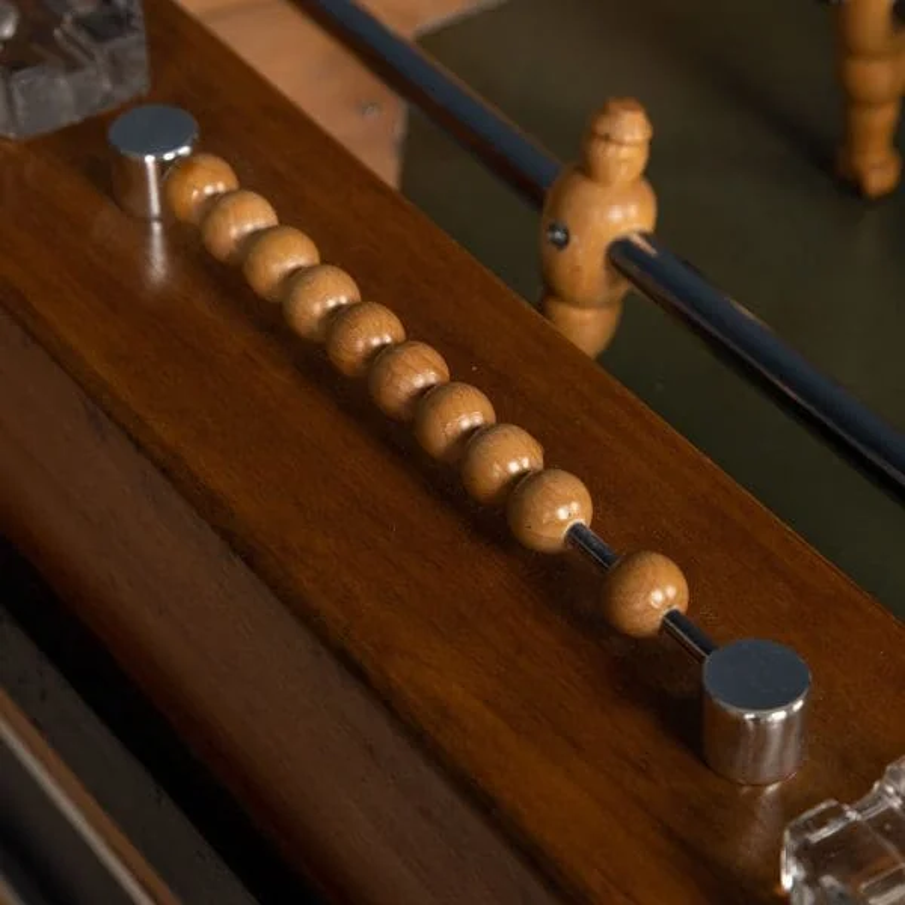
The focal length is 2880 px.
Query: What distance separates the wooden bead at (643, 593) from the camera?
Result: Its depth is about 0.808 metres.
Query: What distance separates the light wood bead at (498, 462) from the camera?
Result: Its depth is about 0.849 metres.
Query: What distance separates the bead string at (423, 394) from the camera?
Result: Its depth is about 0.882 metres.
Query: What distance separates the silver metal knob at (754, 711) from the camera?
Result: Its depth is about 0.767 metres.
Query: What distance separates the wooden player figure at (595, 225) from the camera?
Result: Its depth is about 1.034 metres.
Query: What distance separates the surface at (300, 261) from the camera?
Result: Its depth is about 0.929 metres.
